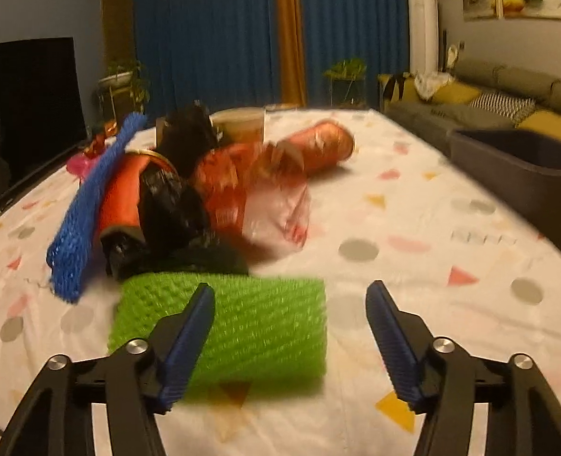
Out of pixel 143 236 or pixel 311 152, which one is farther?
pixel 311 152

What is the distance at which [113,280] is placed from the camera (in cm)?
21.2

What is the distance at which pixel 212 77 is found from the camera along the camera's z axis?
3.002 m

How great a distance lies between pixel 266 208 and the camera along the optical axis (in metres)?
0.248

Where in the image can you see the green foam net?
[243,332]

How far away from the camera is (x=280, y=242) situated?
24.2cm

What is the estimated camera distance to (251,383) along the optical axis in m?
0.138

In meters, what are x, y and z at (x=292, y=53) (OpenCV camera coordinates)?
(0.120, -1.964, 2.901)

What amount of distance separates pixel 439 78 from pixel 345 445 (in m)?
3.000

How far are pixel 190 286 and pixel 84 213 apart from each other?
0.142m

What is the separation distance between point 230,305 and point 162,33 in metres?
3.665

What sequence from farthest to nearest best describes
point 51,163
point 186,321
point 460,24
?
point 460,24 > point 51,163 > point 186,321

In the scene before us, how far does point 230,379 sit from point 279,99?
11.232 ft

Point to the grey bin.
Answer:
[543, 191]

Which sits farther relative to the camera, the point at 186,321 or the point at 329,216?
the point at 329,216

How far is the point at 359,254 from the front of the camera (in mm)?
223

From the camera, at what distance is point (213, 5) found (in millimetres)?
2545

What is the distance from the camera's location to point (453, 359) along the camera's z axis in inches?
2.53

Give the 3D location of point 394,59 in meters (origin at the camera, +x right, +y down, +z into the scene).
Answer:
(1.357, -2.009, 2.914)
